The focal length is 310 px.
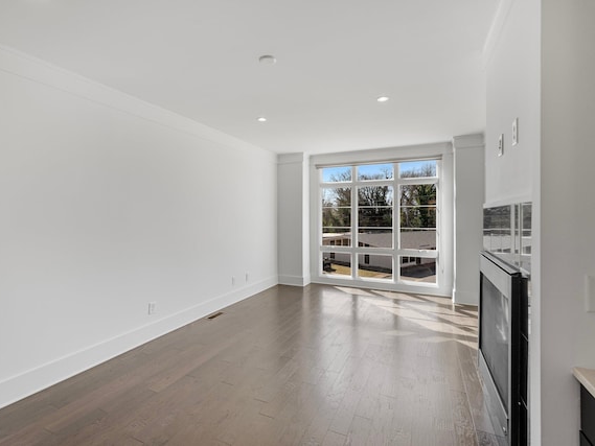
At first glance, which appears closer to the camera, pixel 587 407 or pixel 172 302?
pixel 587 407

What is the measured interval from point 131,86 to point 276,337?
3013 mm

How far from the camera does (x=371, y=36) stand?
7.12 ft

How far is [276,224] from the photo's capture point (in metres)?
6.28

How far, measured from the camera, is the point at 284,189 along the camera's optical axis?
6221mm

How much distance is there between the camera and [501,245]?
1.85m

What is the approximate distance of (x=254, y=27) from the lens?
205 centimetres

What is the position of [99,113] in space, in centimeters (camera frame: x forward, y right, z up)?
(291, -189, 105)

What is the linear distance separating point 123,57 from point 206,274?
9.17 feet

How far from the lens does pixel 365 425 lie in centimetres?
209

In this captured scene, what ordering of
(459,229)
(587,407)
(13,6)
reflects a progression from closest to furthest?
1. (587,407)
2. (13,6)
3. (459,229)

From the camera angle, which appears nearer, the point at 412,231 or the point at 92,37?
the point at 92,37

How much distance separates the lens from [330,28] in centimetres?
207

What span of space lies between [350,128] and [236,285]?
2.97 m

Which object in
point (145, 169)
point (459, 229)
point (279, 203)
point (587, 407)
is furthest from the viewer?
point (279, 203)

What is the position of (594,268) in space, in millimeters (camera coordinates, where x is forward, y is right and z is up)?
(1133, 1031, -160)

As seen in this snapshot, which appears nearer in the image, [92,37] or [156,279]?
[92,37]

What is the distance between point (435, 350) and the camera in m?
3.29

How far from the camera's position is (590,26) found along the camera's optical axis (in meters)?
1.15

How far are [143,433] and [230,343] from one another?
1.46m

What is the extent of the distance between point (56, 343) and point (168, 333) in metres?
1.24

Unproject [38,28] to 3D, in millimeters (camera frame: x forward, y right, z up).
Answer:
(1999, -1713, 1282)

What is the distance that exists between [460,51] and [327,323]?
125 inches
